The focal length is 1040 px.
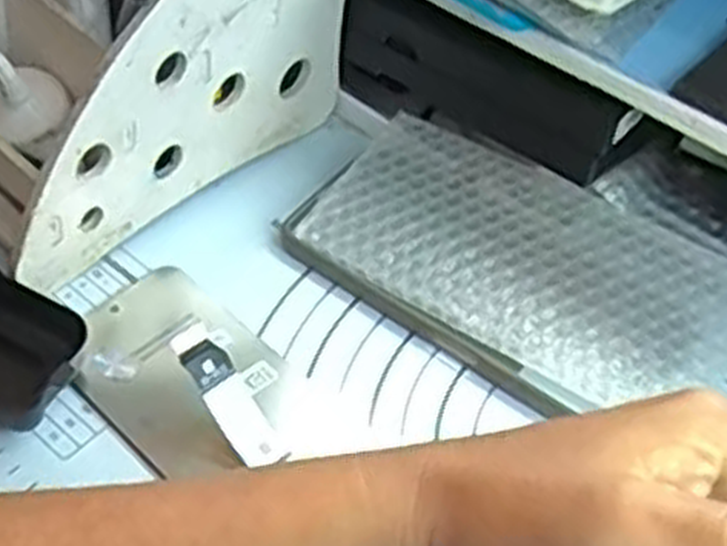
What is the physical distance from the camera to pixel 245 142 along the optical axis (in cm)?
46.4

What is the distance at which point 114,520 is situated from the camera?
0.944 ft

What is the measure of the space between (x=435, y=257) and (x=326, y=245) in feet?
0.149

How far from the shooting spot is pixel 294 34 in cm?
44.2

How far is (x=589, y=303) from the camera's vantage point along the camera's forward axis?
0.428 meters

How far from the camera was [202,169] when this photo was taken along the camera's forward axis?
17.68 inches

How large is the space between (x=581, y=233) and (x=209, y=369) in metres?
0.170

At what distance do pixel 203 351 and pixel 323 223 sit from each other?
3.91 inches

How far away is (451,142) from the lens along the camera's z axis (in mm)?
476

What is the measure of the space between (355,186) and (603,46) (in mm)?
115

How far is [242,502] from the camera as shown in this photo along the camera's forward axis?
29.1 centimetres

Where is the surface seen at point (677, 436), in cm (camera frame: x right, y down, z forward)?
(7.8, 4.2, 27.9)

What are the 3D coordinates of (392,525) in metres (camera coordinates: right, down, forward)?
(0.007, 0.068, 0.284)

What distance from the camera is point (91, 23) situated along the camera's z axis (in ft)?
1.249

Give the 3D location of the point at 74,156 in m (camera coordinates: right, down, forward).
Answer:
(-0.108, -0.044, 0.376)

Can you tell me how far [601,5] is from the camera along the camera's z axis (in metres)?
0.402
